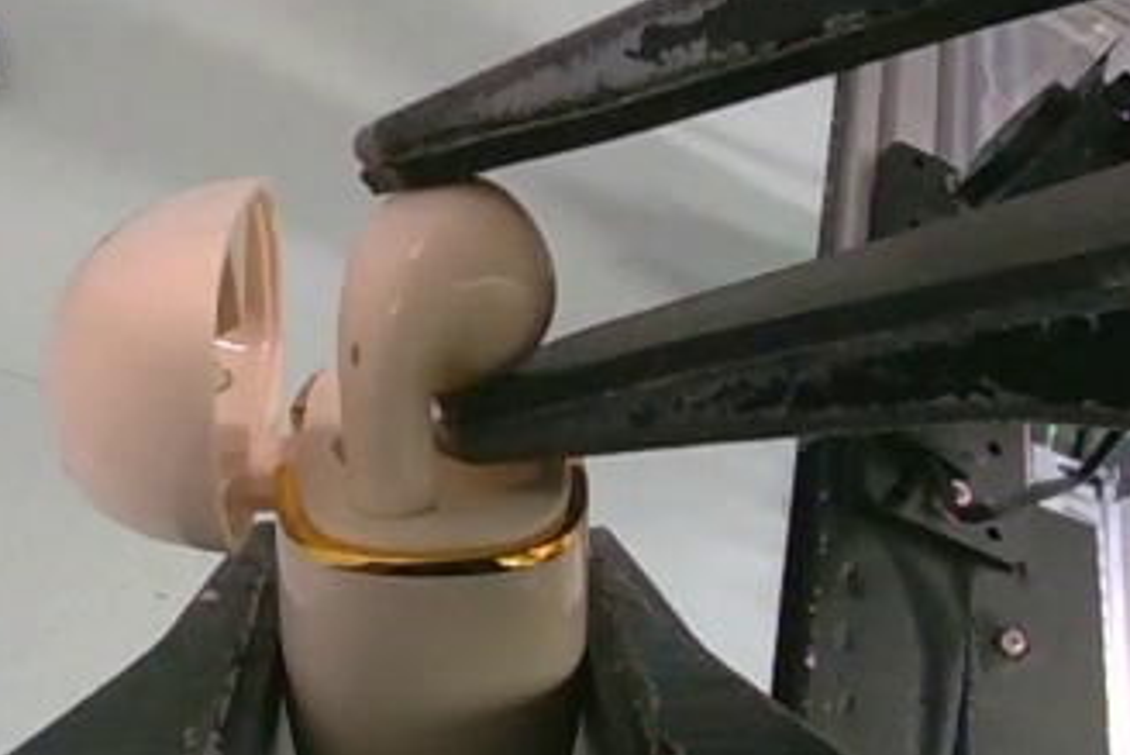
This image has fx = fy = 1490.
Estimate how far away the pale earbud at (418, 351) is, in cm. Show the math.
Real size ≈ 1.3 cm
Edge pixels: (342, 351), (532, 351)
Size in pixels = 532 - 342 = 190 px
Depth = focal length × real size / size in pixels = 1490 × 1.3 / 190 = 10.2 cm
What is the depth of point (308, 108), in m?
0.549
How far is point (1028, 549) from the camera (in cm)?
55.1
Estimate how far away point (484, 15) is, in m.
0.614
